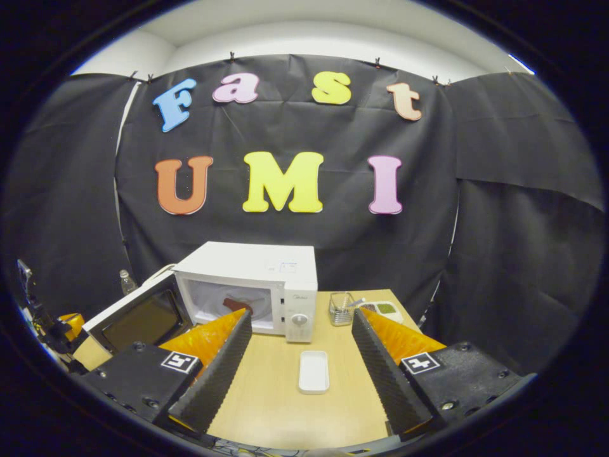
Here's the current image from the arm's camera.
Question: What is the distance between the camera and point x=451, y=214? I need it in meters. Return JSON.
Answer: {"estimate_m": 0.909}

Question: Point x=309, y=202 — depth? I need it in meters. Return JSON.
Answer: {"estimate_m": 0.903}

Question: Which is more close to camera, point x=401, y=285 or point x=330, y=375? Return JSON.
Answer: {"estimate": "point x=330, y=375"}

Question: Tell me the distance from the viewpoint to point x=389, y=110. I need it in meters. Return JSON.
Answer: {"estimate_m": 0.806}

